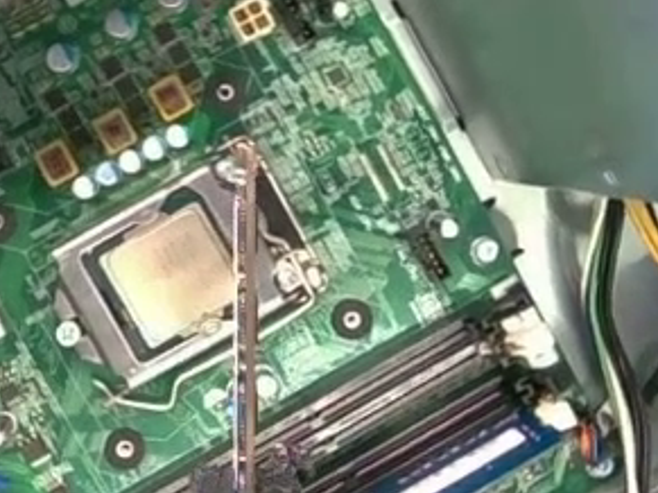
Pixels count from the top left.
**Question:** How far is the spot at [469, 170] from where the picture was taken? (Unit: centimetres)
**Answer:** approx. 27.9 cm

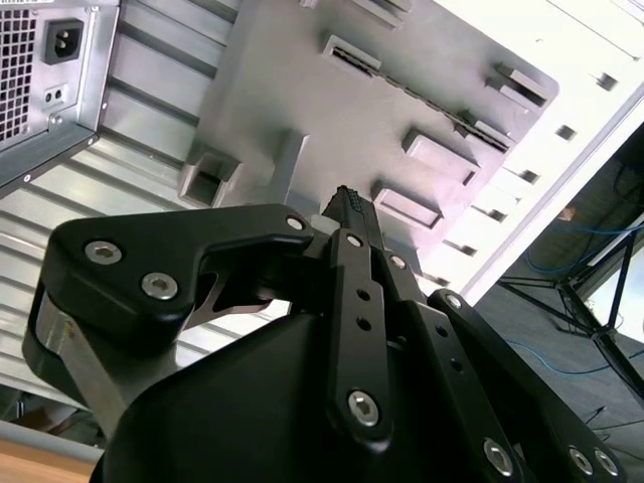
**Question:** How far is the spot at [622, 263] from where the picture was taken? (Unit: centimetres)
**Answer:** approx. 112.6 cm

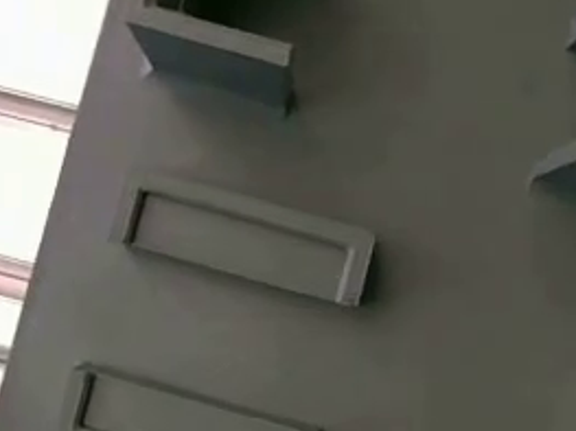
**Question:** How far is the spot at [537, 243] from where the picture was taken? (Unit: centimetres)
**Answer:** approx. 20.6 cm

